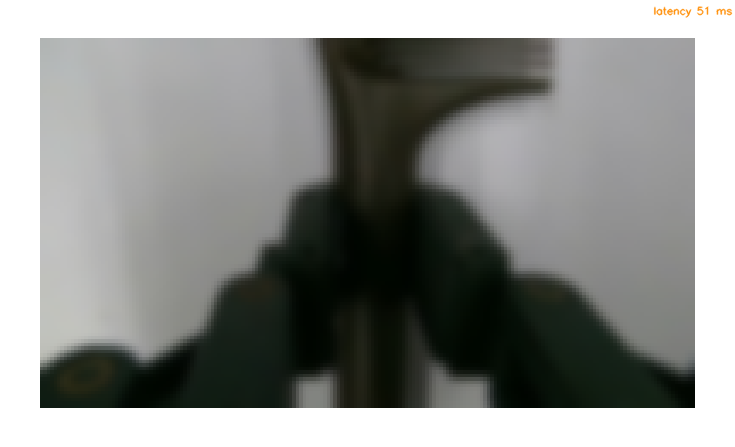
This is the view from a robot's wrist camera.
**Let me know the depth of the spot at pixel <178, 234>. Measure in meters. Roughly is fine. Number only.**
0.12

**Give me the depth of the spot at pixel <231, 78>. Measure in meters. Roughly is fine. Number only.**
0.11

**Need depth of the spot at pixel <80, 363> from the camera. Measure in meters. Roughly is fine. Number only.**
0.06

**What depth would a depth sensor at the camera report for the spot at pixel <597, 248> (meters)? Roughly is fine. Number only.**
0.11

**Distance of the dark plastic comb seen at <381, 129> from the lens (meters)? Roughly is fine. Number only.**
0.09

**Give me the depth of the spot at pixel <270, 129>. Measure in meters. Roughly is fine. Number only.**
0.11

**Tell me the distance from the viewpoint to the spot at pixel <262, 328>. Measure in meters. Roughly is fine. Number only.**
0.06

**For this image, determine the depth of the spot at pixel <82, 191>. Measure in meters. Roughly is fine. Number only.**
0.12

